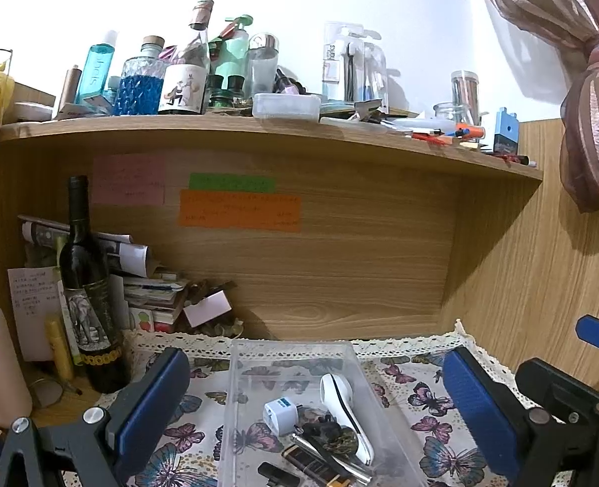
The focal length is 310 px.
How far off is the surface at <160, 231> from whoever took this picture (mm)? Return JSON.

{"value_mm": 489}

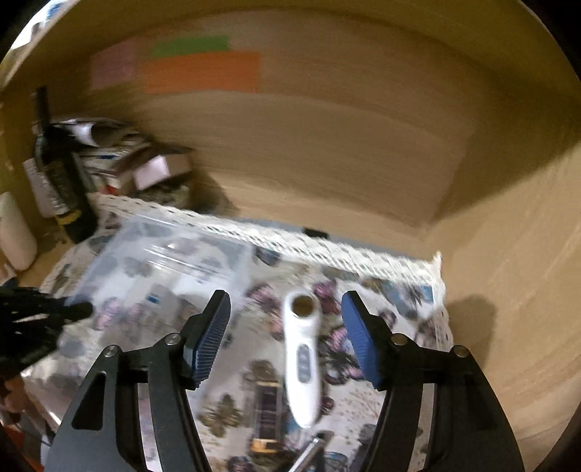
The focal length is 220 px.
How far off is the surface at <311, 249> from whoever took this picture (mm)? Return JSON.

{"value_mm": 313}

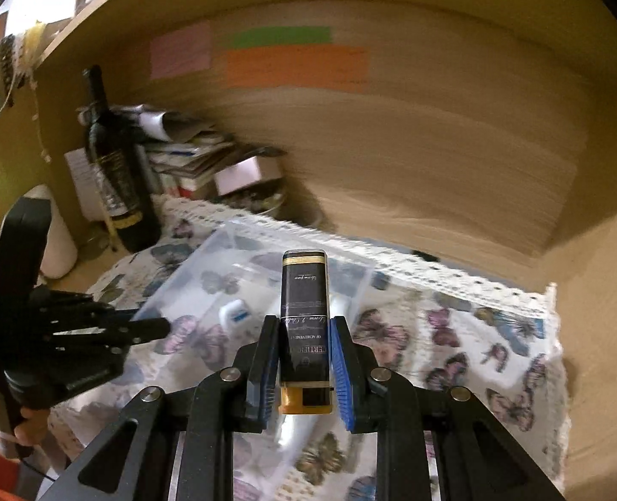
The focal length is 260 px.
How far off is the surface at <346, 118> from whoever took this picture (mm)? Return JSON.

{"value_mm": 313}

